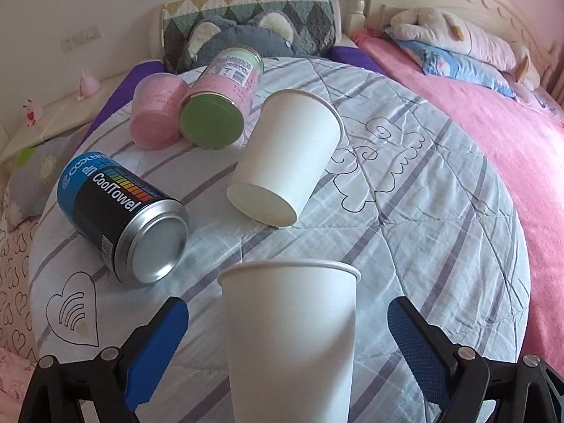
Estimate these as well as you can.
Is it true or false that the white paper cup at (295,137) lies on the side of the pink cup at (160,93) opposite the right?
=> False.
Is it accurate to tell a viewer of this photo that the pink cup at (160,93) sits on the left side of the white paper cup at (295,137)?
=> Yes.
